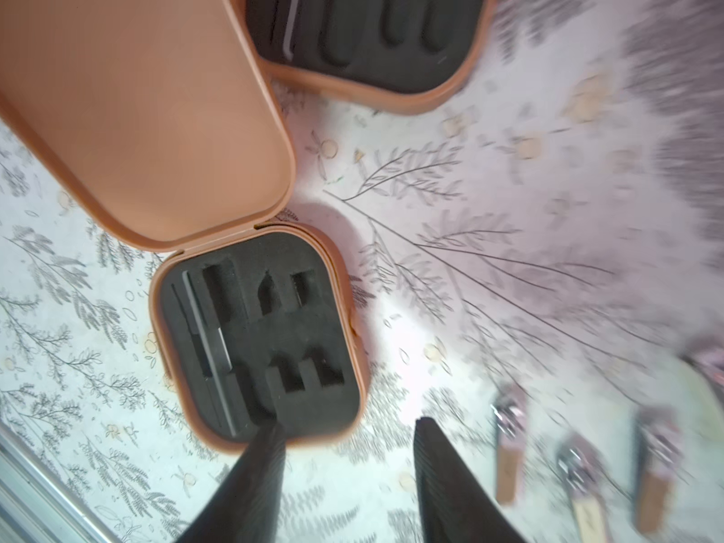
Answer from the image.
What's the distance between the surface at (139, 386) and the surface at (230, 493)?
about 17.2 cm
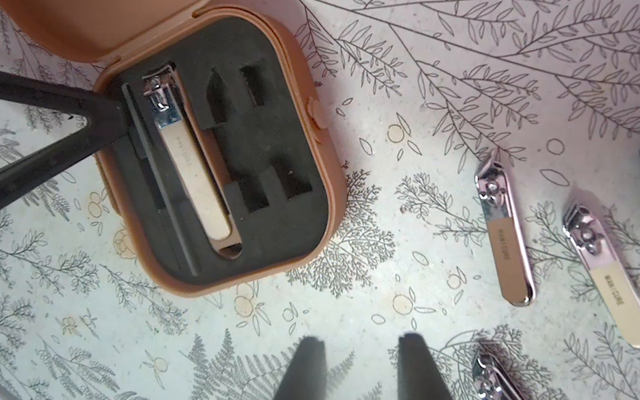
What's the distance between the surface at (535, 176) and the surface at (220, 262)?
about 14.4 cm
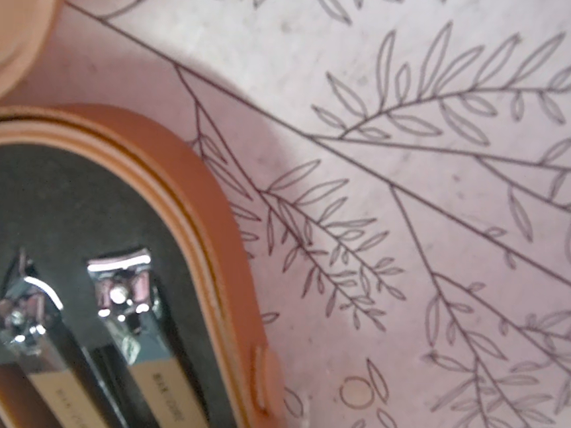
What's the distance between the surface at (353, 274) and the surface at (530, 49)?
about 4.5 cm
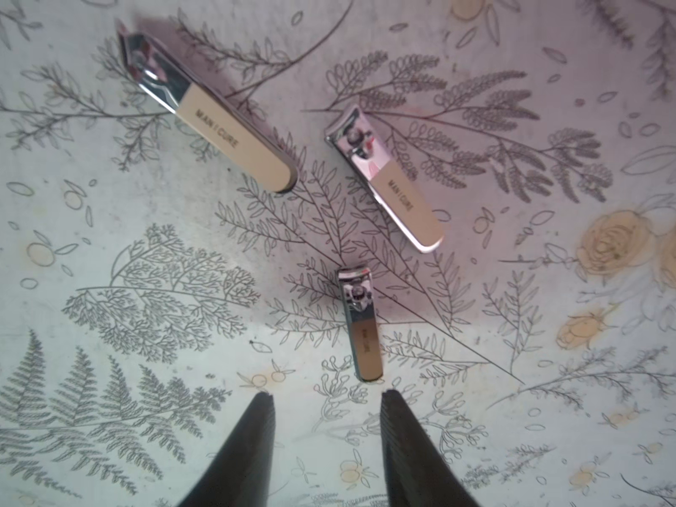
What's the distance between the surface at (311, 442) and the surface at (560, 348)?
about 12.9 cm
